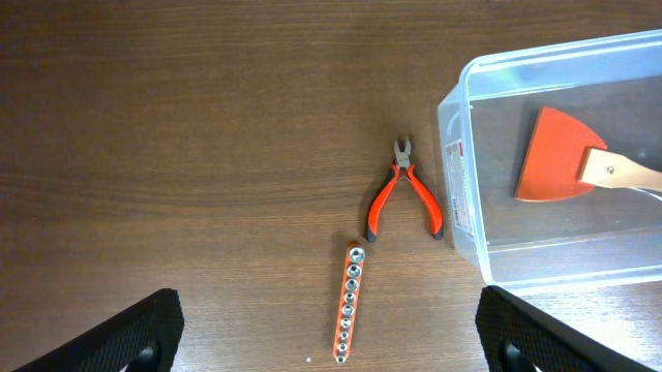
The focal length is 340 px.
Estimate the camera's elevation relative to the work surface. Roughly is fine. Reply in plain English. The camera is 14 in above the work surface.
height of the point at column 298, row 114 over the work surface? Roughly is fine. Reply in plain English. Measured up from the work surface, the point at column 298, row 114 is at 0 in.
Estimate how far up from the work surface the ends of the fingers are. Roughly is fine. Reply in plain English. To bring its tips level with the work surface, the hand must descend 10 in.
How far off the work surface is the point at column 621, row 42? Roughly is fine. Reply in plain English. Relative to the work surface, the height of the point at column 621, row 42 is 4 in.
